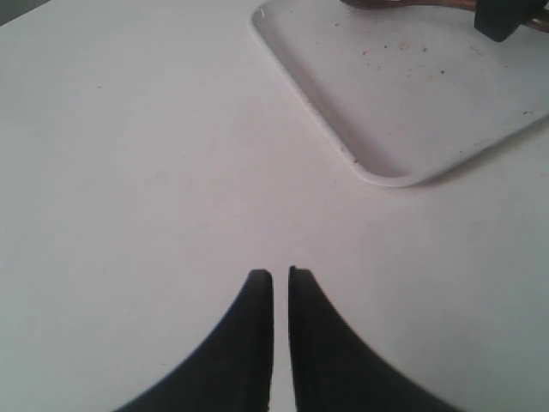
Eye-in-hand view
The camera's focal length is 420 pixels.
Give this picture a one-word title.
Tray
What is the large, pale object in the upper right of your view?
A shallow tray with a raised rim
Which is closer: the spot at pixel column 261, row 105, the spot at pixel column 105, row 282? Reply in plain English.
The spot at pixel column 105, row 282 is closer.
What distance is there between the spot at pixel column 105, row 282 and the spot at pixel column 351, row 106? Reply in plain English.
Straight line: 9.9 inches.
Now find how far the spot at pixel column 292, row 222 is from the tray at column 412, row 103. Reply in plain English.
I'd say 5.9 inches.
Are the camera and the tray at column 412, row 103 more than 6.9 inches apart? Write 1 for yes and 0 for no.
1
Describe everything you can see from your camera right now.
A pale, mostly bare surface fills the view, with a shallow whitish tray in the upper right. A brown utensil is partly visible at the top edge of the tray, next to a black object, and there are a few small specks on the tray. Your two dark gripper fingers reach in from the bottom.
